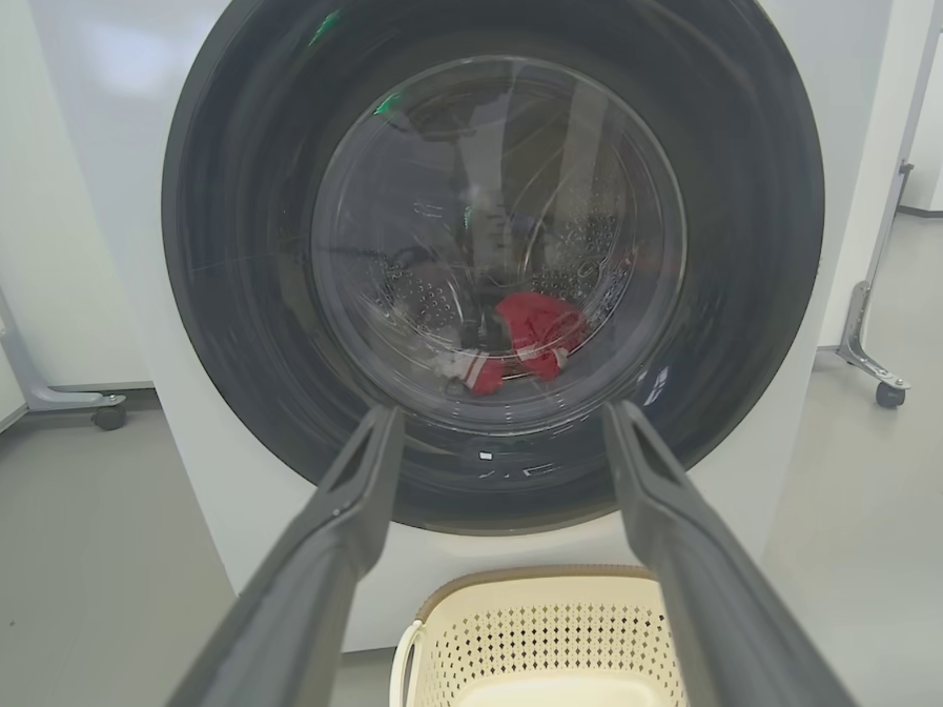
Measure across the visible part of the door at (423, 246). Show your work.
Actual span ≈ 44.3 cm
Endpoints: (165, 246), (820, 246)
Span in the image = 820 − 165 = 655 px
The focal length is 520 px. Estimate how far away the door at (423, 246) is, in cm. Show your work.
Depth = focal length × actual span / span in the image = 520 × 44.3 / 655 = 35.2 cm
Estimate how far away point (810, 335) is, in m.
0.433
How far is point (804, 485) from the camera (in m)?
0.797
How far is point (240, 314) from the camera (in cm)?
35.4
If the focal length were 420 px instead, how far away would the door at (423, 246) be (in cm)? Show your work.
Depth = focal length × actual span / span in the image = 420 × 44.3 / 655 = 28.4 cm
